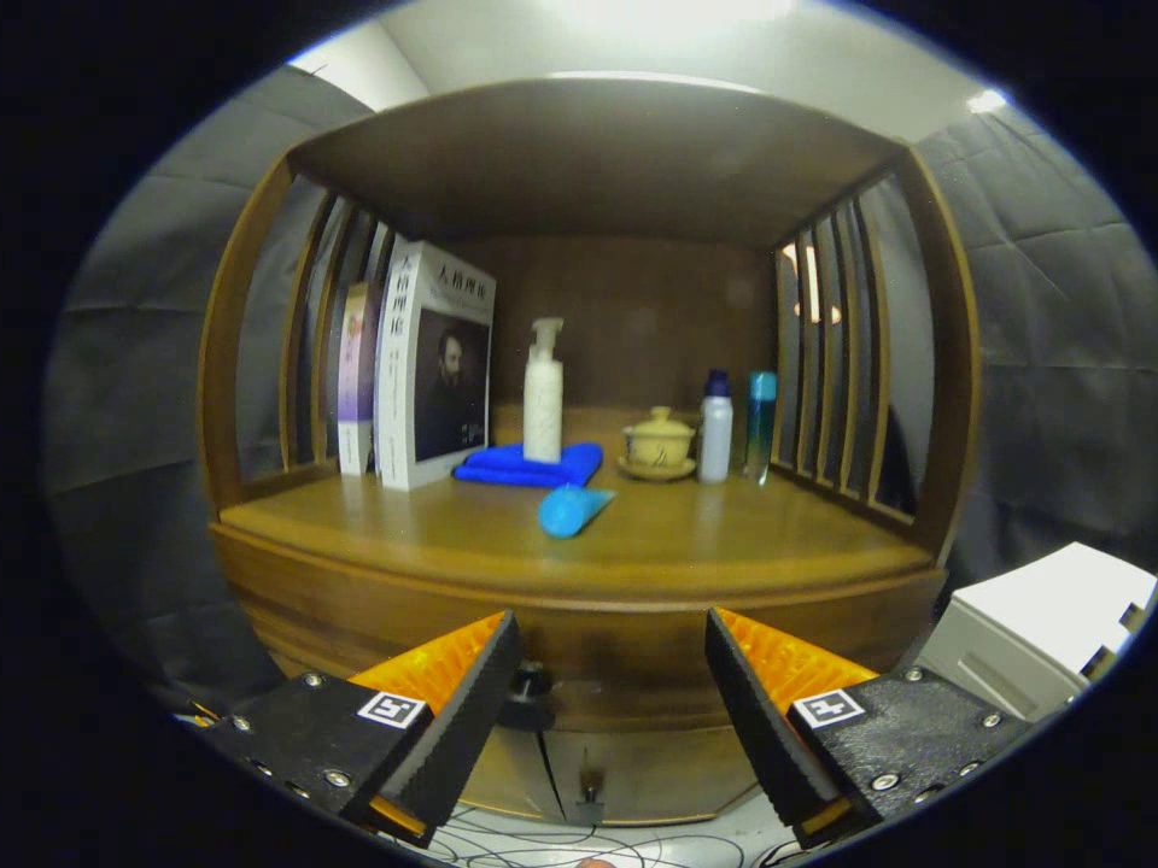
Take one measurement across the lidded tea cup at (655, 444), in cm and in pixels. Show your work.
True size: about 7.0 cm
Edge pixels: (625, 444), (691, 444)
Apparent size = 691 - 625 = 66 px
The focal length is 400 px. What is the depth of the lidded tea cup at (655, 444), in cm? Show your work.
Distance = focal length * true size / apparent size = 400 * 7.0 / 66 = 42.4 cm
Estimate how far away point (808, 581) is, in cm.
19.2
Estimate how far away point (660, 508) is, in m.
0.326
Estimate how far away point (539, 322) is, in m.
0.409
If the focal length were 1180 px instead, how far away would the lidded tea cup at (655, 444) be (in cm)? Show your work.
Distance = focal length * true size / apparent size = 1180 * 7.0 / 66 = 125.2 cm
